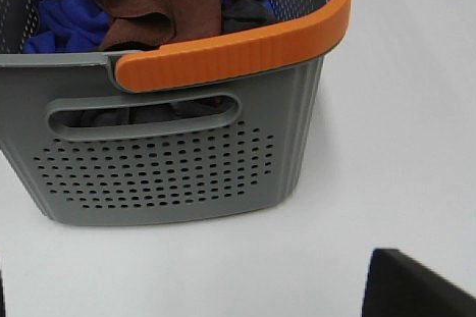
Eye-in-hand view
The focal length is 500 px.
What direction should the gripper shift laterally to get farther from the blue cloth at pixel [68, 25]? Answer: Right
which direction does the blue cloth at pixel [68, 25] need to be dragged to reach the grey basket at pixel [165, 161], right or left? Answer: Right
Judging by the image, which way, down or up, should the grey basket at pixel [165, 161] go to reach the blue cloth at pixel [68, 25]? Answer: Up
